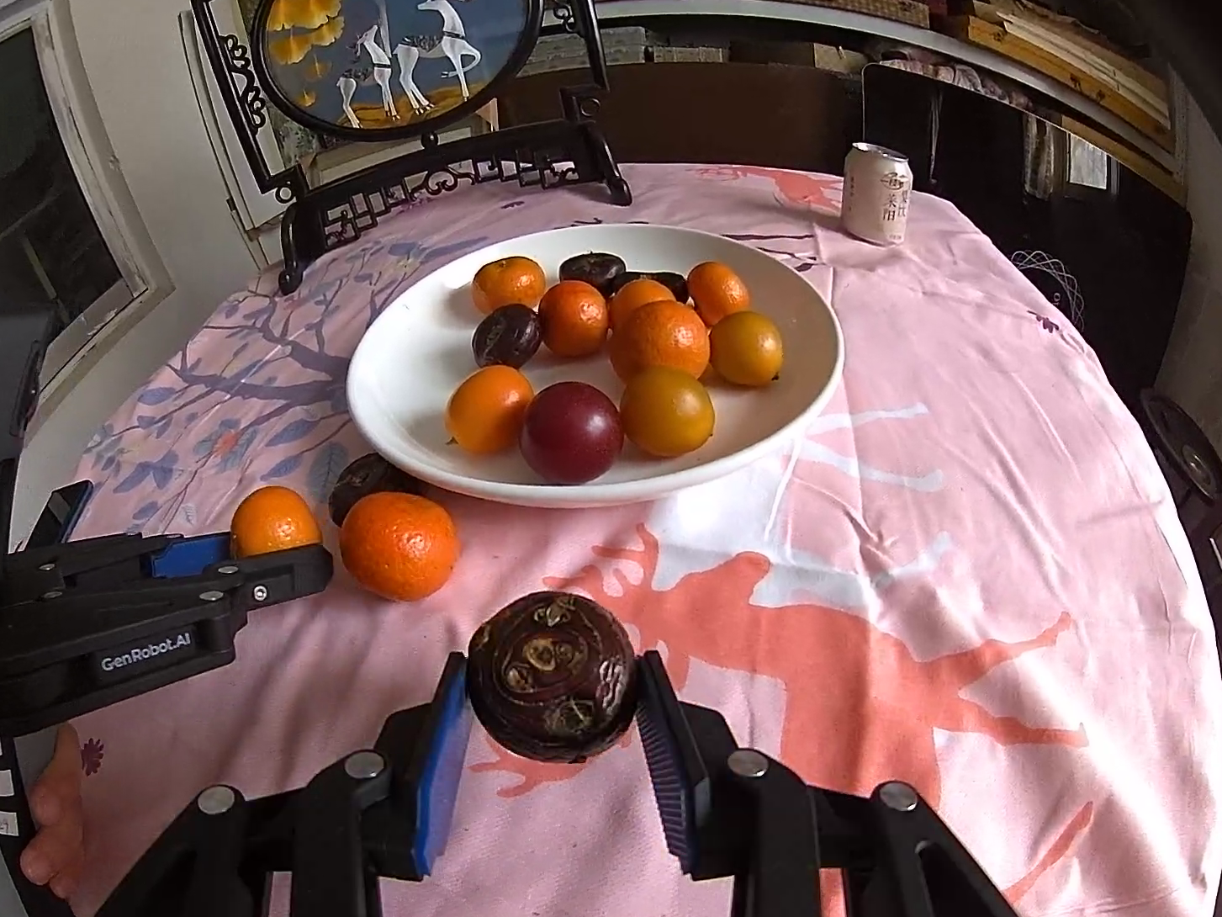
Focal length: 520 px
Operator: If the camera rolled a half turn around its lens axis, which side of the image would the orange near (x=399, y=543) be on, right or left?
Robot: Right.
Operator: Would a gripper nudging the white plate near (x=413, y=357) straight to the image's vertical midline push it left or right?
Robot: Right.
